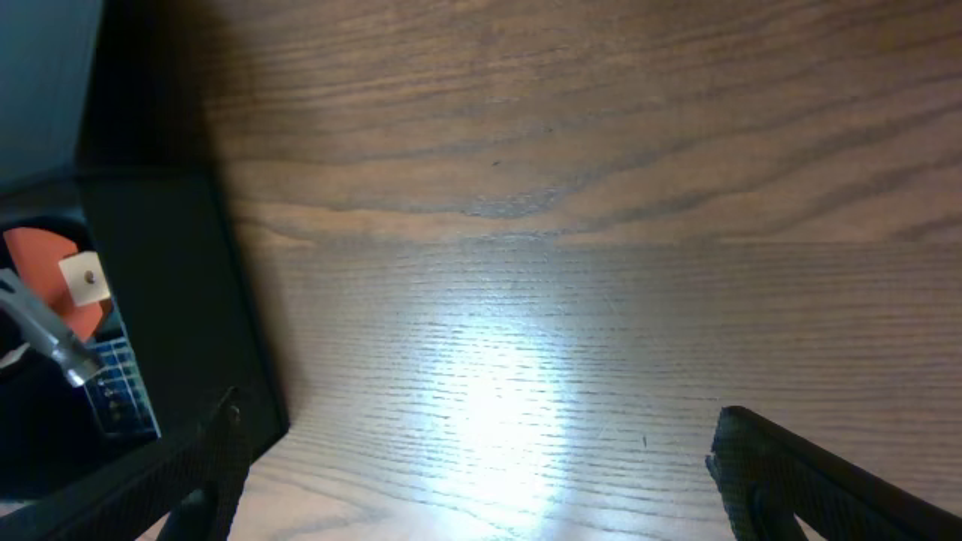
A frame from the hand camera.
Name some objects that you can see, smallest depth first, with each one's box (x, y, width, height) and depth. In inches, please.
black box: [0, 0, 289, 500], 11.7 in
white small block: [59, 251, 52, 56], 12.9 in
orange plastic object: [3, 227, 102, 114], 13.5 in

